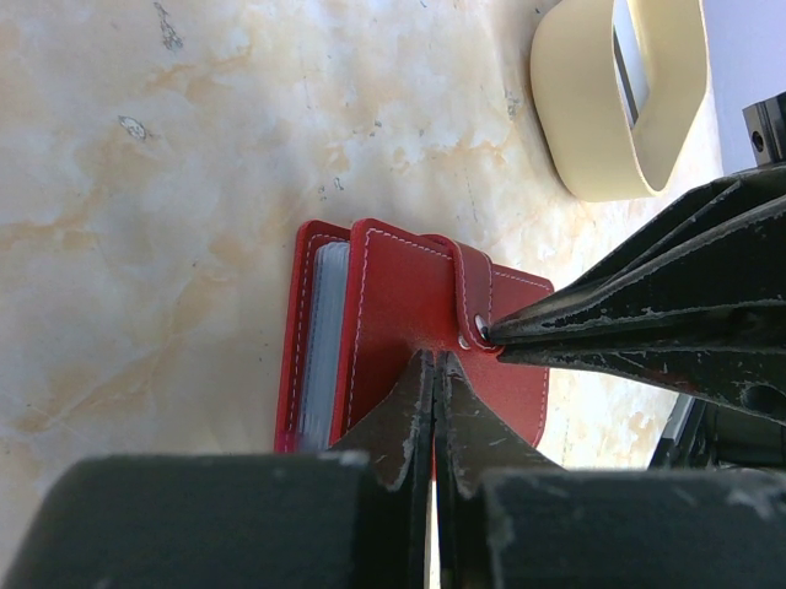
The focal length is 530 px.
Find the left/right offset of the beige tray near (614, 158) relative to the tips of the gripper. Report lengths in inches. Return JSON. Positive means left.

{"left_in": -3.3}

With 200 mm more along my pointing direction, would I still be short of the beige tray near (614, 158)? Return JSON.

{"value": false}

